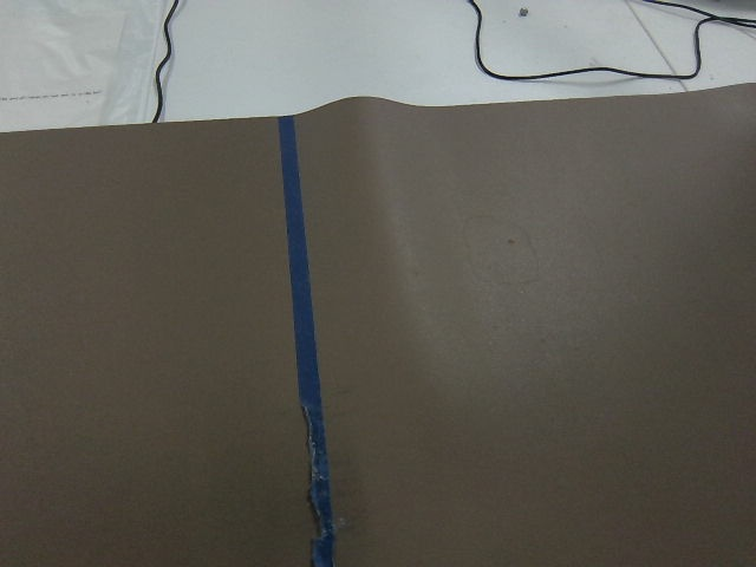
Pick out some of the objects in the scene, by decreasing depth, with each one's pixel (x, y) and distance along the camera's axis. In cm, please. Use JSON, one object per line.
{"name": "clear plastic bag", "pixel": [64, 63], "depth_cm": 52.9}
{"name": "blue tape strip", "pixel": [308, 378], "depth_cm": 26.3}

